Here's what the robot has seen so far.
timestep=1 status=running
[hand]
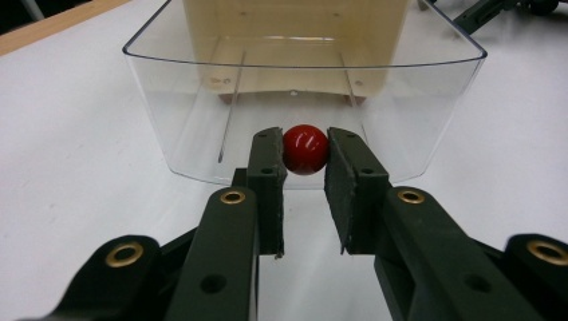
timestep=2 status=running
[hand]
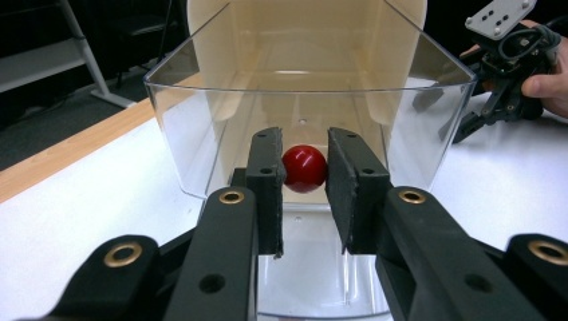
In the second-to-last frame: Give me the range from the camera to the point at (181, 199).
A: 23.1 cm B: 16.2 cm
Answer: B
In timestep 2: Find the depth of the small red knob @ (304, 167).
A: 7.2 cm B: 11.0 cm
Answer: B
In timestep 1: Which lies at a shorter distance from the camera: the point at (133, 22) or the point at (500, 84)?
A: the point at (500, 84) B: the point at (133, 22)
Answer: A
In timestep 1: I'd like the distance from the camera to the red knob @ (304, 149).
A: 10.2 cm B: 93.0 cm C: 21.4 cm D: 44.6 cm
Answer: A
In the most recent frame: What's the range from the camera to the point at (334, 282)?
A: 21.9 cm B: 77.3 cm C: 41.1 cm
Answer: A
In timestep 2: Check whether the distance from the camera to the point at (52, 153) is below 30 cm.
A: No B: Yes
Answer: A
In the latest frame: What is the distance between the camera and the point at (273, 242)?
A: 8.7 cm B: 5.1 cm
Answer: A
